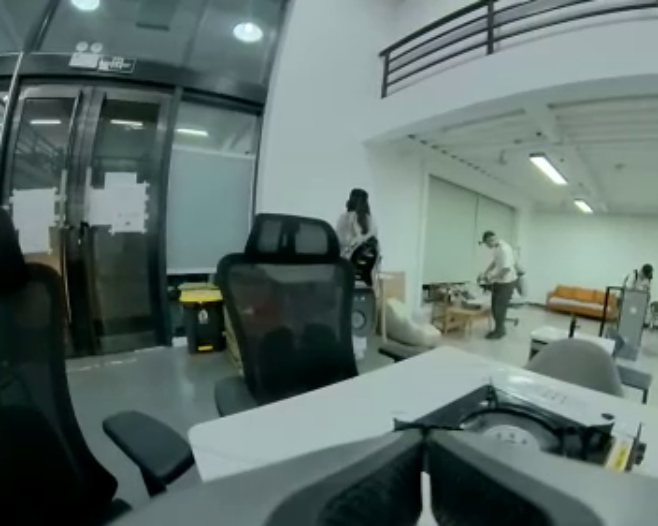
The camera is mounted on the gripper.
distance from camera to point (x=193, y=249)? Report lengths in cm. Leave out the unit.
292.3
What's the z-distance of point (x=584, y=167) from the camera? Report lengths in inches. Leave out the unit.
112.2
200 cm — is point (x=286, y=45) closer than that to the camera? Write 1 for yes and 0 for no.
0
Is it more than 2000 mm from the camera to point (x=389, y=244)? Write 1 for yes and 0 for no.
1
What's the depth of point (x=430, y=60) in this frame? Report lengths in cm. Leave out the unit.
265.6
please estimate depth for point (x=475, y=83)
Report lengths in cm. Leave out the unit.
199.5
